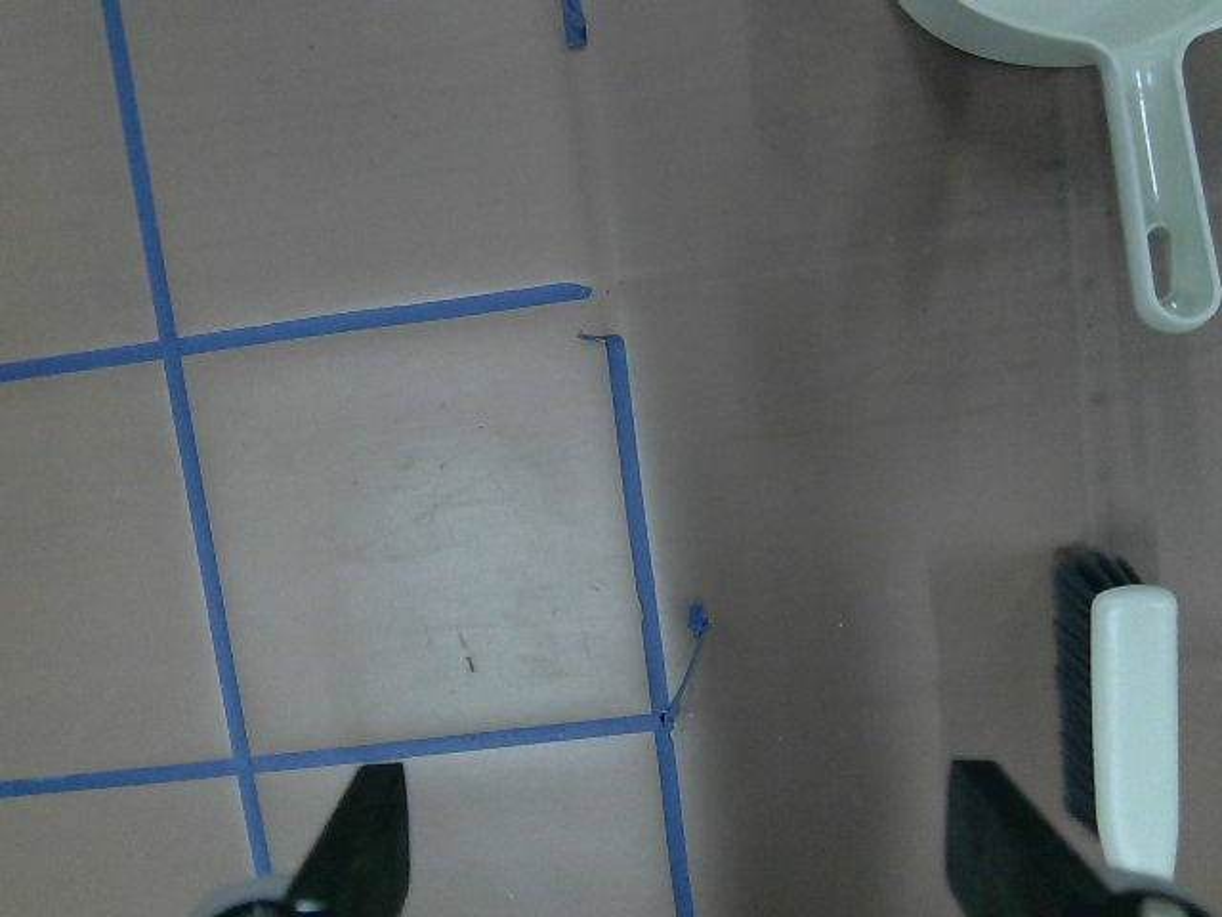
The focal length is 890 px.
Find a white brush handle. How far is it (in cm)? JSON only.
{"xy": [1135, 654], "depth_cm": 41.9}
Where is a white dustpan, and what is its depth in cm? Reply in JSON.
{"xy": [990, 29], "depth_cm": 42.4}
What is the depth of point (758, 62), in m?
0.451
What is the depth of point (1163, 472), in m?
0.461
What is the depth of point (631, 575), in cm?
48.2
